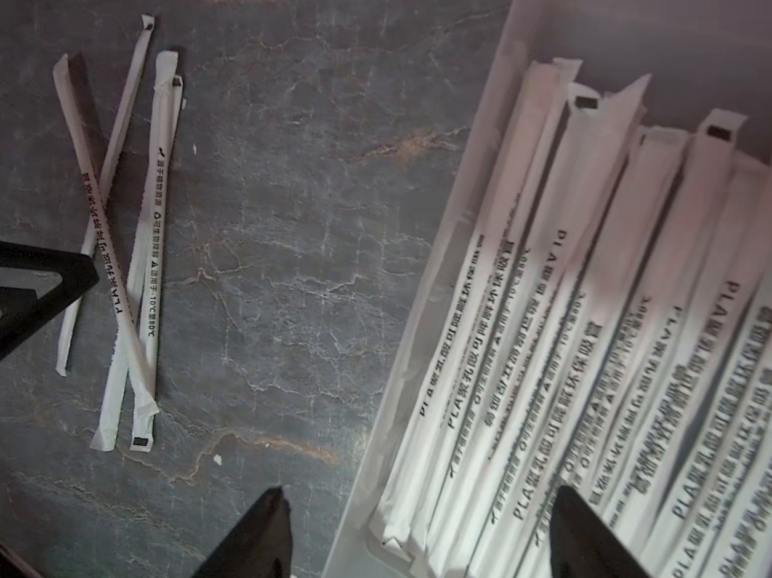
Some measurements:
in-hand camera vertical offset from the tool axis to the translucent storage box at <724, 26>	Up: 0.100 m.
the translucent storage box at <724, 26> sideways correction	Right: 0.133 m.
forward end effector travel left to the translucent storage box at <724, 26>	0.146 m.
